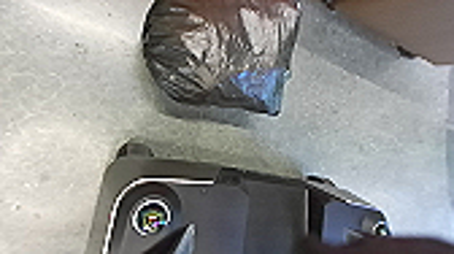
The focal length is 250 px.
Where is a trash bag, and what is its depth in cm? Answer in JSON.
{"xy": [217, 55], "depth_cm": 49.8}
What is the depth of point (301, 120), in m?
0.865
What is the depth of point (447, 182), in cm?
132.0
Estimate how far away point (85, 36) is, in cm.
58.7
